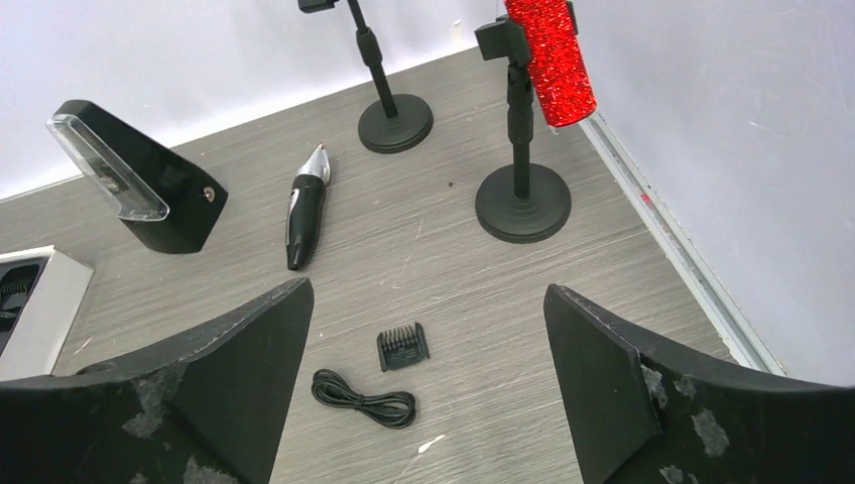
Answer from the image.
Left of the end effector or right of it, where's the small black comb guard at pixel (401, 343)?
Hmm, left.

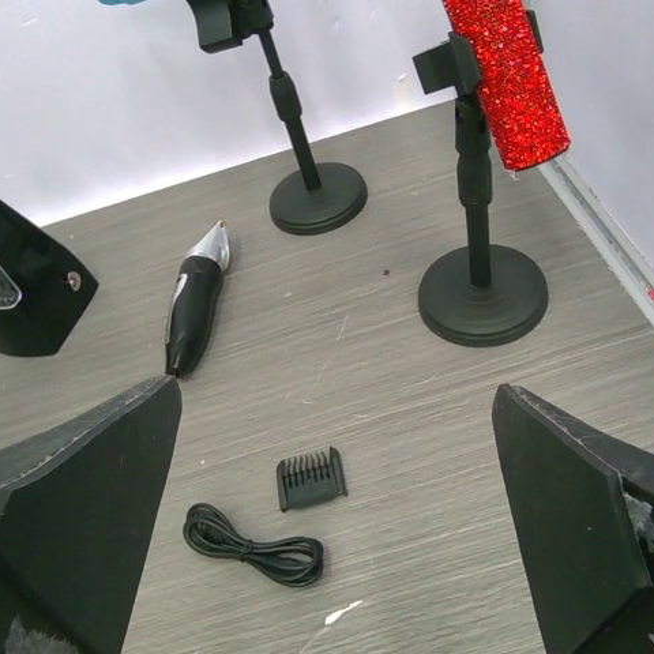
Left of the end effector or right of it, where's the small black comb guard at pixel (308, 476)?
Hmm, left.

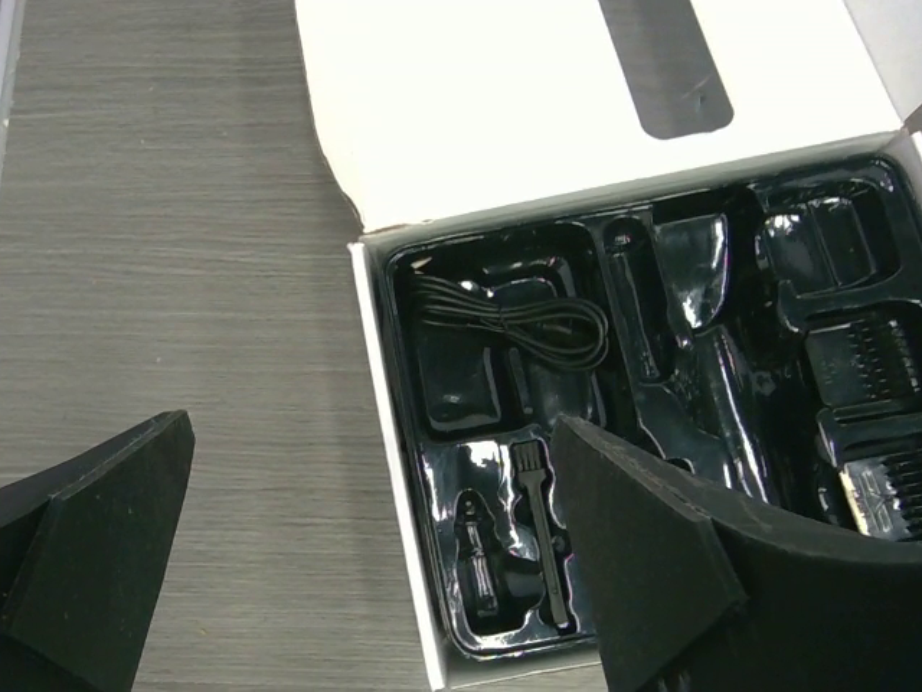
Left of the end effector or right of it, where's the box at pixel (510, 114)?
Hmm, right.

